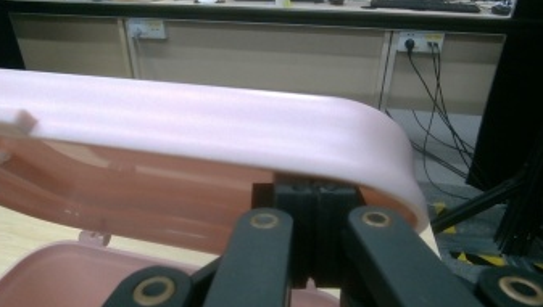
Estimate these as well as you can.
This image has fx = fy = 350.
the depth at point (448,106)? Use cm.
144.9 cm
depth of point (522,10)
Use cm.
97.1 cm
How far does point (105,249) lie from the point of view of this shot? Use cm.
23.7 cm
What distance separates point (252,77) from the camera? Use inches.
62.4 in
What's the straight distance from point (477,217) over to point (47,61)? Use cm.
205.5 cm
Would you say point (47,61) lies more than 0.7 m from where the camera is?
yep
